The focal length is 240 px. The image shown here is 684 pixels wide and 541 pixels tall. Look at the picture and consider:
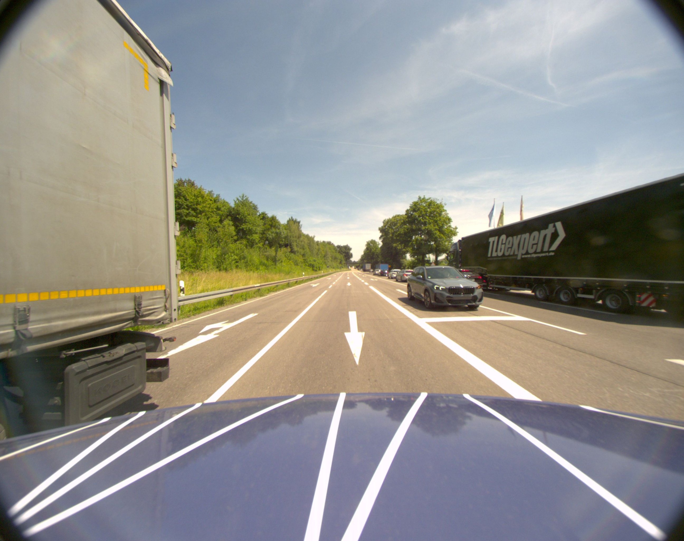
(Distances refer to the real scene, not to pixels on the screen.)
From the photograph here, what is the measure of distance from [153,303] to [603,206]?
12782mm

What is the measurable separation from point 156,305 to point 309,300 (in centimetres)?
1114

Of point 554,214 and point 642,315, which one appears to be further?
point 554,214

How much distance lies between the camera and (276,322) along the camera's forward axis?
7.92m

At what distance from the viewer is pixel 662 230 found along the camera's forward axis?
6.74 metres

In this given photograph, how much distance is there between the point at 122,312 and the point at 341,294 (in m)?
14.0

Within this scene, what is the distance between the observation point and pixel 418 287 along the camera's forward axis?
983 cm

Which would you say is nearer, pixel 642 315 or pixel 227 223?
pixel 642 315

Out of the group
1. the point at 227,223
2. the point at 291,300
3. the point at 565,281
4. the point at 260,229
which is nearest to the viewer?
the point at 565,281

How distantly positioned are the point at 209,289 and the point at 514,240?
17978 millimetres

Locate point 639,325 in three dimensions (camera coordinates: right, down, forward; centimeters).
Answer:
(839, 149, 681)

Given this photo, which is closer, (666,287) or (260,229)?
(666,287)

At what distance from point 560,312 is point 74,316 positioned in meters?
12.1

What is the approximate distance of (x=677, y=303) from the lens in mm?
6713

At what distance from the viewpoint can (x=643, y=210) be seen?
23.6 ft

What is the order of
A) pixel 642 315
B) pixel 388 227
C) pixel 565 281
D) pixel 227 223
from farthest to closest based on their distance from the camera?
1. pixel 388 227
2. pixel 227 223
3. pixel 565 281
4. pixel 642 315

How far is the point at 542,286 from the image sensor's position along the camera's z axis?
434 inches

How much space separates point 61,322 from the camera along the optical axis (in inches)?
66.7

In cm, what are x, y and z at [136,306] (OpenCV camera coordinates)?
(-199, 32, 231)

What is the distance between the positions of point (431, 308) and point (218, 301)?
34.8ft

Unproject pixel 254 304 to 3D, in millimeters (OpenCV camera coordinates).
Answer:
(-4615, 1642, 12473)

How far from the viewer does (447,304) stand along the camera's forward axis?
819 cm

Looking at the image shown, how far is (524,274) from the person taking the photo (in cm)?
1217
